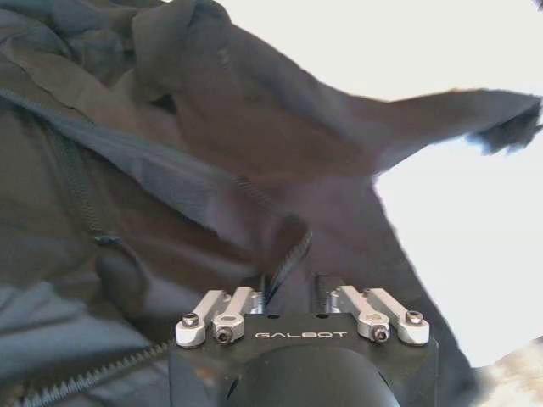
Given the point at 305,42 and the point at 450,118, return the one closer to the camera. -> the point at 305,42
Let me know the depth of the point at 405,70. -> about 0.431 m
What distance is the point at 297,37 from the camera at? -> about 0.416 m
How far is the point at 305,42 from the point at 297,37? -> about 0.011 m
